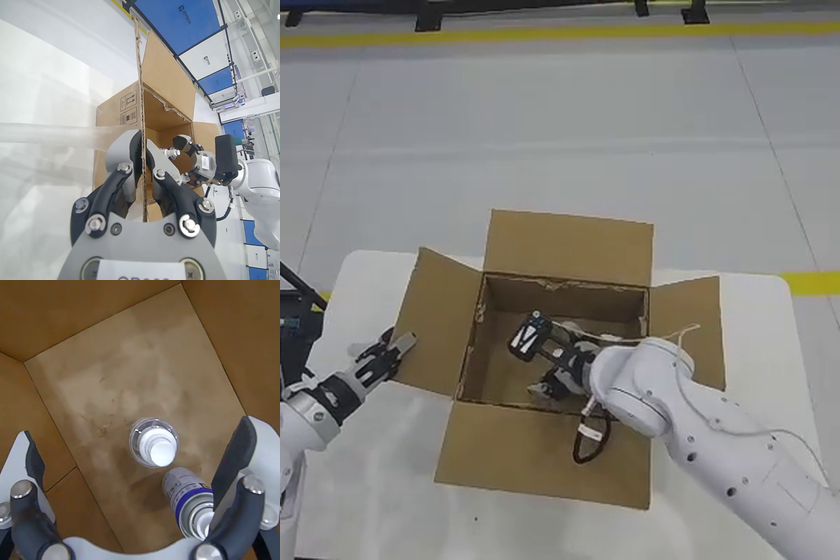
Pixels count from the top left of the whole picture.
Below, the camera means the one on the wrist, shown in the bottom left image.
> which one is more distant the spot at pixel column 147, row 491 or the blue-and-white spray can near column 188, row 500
My answer is the spot at pixel column 147, row 491.
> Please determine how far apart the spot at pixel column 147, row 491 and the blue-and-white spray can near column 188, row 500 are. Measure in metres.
Around 0.104 metres, point to point.
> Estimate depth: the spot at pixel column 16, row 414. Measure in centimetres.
Its depth is about 18.6 centimetres.
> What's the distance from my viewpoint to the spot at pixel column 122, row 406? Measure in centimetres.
Somewhere near 25.8 centimetres.
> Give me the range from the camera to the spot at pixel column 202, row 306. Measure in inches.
About 9.2 inches from the camera.
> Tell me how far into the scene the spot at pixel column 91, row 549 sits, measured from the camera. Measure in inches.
The camera is 2.5 inches from the spot at pixel column 91, row 549.
